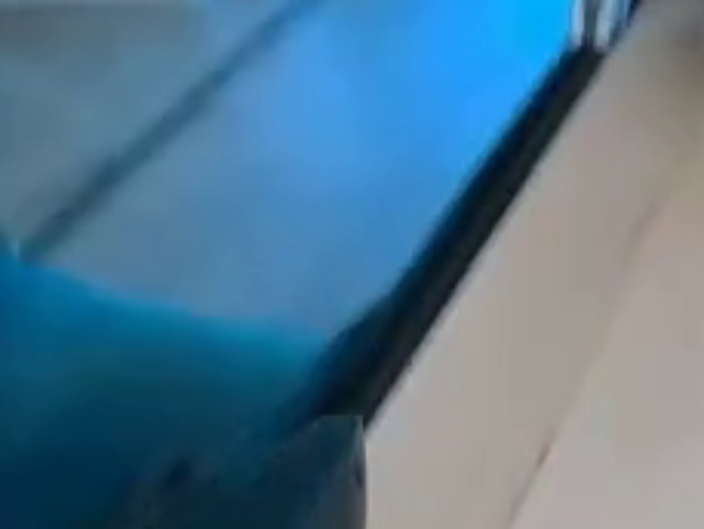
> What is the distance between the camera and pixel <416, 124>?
Roughly 173 cm.
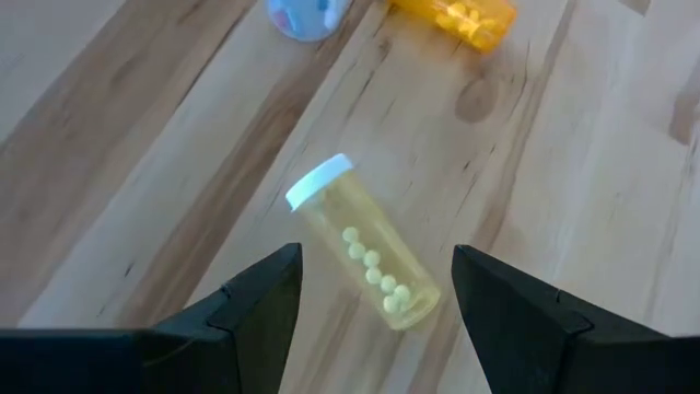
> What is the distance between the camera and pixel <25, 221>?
Roughly 12 cm.
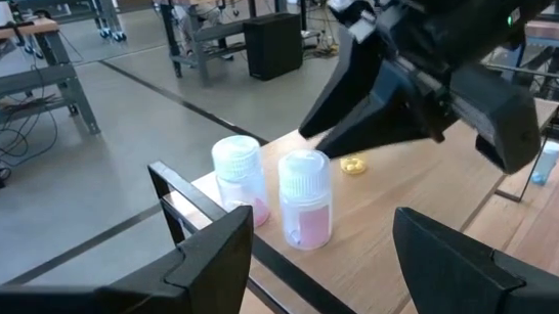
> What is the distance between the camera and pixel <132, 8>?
Roughly 581 cm.
